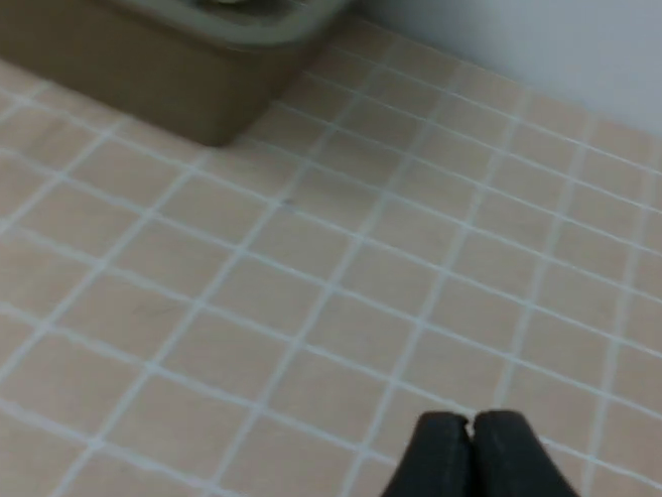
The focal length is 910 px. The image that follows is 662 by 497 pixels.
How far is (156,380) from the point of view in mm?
390

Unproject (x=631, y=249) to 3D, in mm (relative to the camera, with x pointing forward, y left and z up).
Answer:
(504, -170, -1)

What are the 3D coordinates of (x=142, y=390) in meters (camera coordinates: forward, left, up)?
(0.386, 0.076, -0.058)

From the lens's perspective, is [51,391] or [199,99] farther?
[199,99]

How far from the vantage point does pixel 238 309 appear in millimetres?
424

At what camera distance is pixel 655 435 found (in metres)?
0.412

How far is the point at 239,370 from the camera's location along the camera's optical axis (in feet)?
1.312

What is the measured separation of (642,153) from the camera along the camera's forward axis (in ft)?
1.894

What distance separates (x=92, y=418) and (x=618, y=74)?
389 millimetres

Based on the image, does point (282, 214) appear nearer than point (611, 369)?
No

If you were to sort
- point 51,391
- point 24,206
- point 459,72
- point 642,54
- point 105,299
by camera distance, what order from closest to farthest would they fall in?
point 51,391 → point 105,299 → point 24,206 → point 642,54 → point 459,72

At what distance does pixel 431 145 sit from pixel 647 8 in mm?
159

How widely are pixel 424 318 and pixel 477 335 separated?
2.7 cm

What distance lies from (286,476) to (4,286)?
0.487 ft

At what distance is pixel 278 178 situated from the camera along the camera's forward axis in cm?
49.2

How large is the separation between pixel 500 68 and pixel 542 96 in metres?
0.035

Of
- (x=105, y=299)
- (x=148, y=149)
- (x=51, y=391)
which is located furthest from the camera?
(x=148, y=149)

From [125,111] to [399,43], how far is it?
0.658 feet

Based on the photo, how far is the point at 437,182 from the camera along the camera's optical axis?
516 mm

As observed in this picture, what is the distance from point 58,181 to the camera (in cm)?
46.2

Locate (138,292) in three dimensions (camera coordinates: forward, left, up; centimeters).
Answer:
(42.1, 8.5, -2.0)

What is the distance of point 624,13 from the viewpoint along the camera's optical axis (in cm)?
55.1

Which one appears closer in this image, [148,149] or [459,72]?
[148,149]
